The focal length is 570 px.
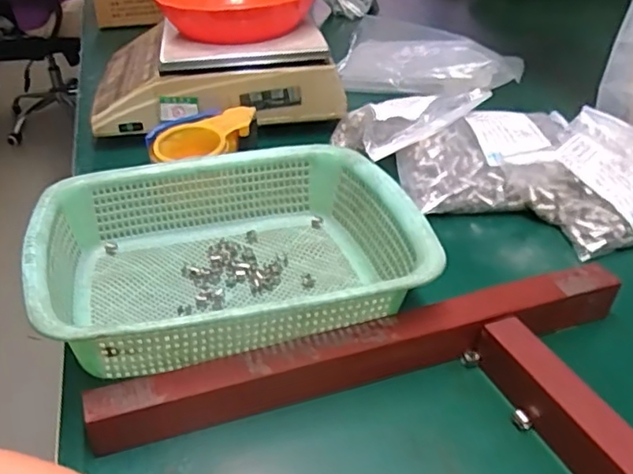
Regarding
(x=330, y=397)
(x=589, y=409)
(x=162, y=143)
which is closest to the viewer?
(x=589, y=409)

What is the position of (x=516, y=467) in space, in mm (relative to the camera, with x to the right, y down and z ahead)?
(123, 146, 383)

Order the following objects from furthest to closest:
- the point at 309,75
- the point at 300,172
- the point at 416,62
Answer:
the point at 416,62
the point at 309,75
the point at 300,172

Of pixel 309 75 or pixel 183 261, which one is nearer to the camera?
pixel 183 261

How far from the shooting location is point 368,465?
37.1 centimetres

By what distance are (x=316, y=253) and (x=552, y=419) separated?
0.768 feet

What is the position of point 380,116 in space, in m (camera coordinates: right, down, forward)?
(0.069, -0.138, 0.682)

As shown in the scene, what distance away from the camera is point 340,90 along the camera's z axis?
735 mm

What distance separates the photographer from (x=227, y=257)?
527 mm

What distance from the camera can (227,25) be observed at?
70.1cm

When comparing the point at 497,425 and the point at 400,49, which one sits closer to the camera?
the point at 497,425

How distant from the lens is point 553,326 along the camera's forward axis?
18.75 inches

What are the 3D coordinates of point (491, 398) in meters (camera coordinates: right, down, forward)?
(0.118, 0.113, 0.420)

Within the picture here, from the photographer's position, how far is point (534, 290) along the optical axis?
0.462 meters

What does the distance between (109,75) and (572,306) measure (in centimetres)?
63.6

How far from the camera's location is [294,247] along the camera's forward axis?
0.545 metres

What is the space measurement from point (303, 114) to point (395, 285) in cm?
40.6

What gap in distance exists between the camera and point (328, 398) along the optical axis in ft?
1.346

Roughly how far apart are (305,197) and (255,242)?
0.070 meters

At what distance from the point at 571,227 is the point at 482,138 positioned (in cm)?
13.7

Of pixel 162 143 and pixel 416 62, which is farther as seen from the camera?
pixel 416 62

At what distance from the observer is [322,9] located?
1.330 meters

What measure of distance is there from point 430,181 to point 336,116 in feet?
0.623
